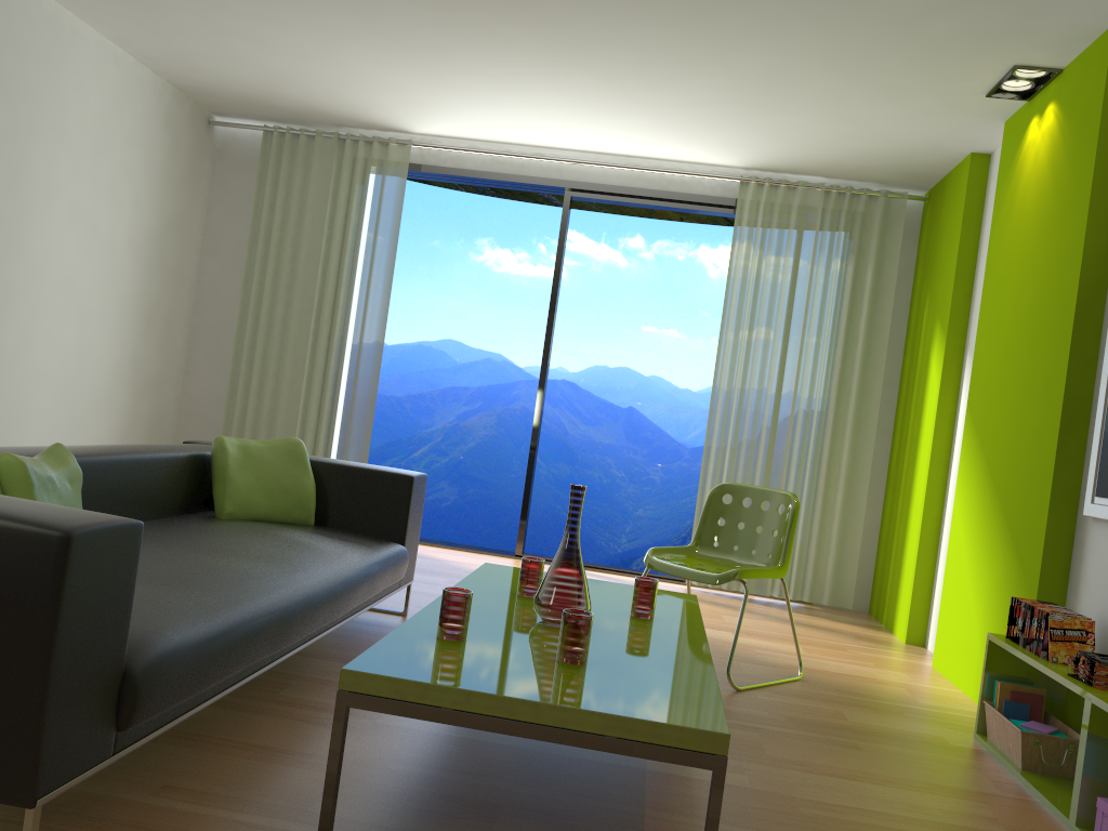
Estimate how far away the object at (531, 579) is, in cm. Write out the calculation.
Edge pixels: (533, 556), (529, 597)
True span ≈ 13.5 cm
Apparent span = √((533 - 529)² + (597 - 556)²) = 41 px
Focal length ≈ 960 px
Depth = focal length × true span / apparent span = 960 × 13.5 / 41 = 316.1 cm
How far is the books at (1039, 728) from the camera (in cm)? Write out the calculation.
Edge pixels: (1022, 723), (1059, 732)
True span ≈ 12.7 cm
Apparent span = √((1059 - 1022)² + (732 - 723)²) = 38 px
Depth = focal length × true span / apparent span = 960 × 12.7 / 38 = 320.8 cm
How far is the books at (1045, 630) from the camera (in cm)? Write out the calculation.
Edge pixels: (1007, 623), (1094, 643)
True span ≈ 29.7 cm
Apparent span = √((1094 - 1007)² + (643 - 623)²) = 89 px
Depth = focal length × true span / apparent span = 960 × 29.7 / 89 = 320.4 cm
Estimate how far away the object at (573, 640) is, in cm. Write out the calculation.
Edge pixels: (577, 608), (570, 664)
True span ≈ 13.7 cm
Apparent span = √((577 - 570)² + (664 - 608)²) = 56 px
Depth = focal length × true span / apparent span = 960 × 13.7 / 56 = 234.9 cm
